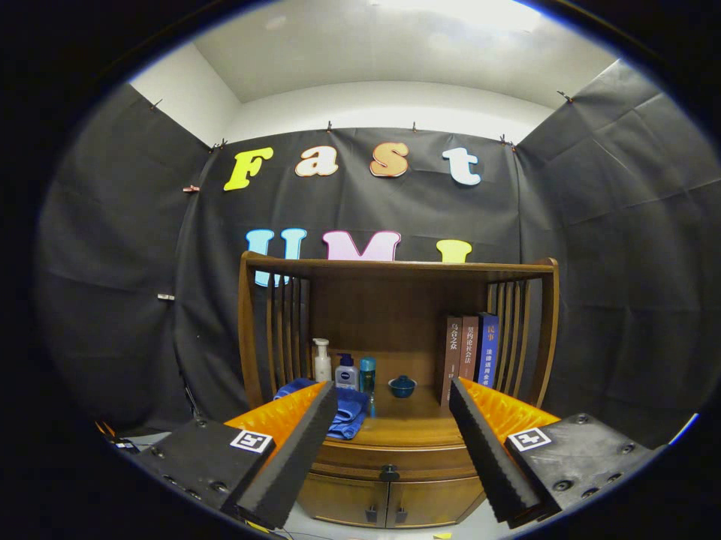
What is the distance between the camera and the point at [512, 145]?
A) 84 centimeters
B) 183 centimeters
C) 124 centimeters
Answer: C
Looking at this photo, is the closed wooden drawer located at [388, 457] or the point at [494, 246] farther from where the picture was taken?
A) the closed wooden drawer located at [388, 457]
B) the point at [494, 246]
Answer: B
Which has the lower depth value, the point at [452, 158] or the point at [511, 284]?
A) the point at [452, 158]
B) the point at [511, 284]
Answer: B
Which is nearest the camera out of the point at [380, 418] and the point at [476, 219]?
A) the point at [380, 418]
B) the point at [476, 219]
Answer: A
